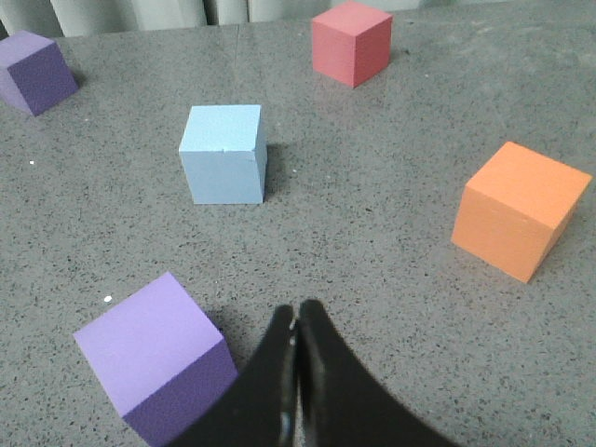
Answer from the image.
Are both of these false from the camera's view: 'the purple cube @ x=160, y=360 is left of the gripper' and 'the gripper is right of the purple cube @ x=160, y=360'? No
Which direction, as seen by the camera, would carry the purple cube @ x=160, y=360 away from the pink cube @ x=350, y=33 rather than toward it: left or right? Left
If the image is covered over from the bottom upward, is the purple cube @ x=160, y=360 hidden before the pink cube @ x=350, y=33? Yes
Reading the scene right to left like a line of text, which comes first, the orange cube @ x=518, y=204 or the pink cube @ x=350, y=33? The orange cube
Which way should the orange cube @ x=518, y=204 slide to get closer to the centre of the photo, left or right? Left
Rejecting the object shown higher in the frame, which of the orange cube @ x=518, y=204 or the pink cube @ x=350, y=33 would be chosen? The orange cube
